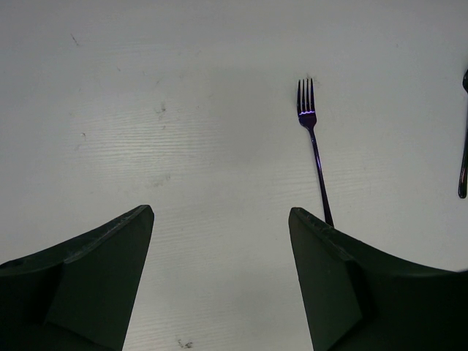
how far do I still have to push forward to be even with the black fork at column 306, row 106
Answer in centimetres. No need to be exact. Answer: 22 centimeters
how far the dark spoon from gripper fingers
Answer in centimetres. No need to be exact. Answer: 39 centimeters
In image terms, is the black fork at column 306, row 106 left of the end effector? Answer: No
